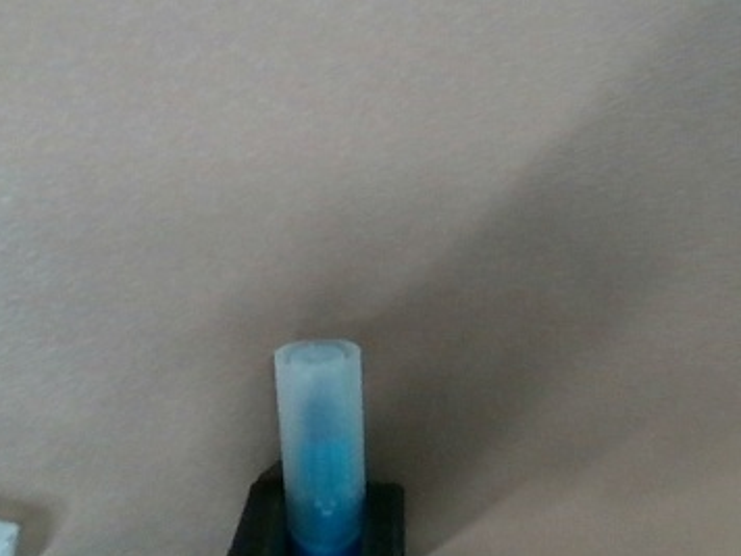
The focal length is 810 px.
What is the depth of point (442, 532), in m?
0.159
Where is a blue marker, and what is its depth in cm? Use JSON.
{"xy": [317, 371], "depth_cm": 13.3}
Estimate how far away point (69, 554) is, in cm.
15.8
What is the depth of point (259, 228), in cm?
14.4
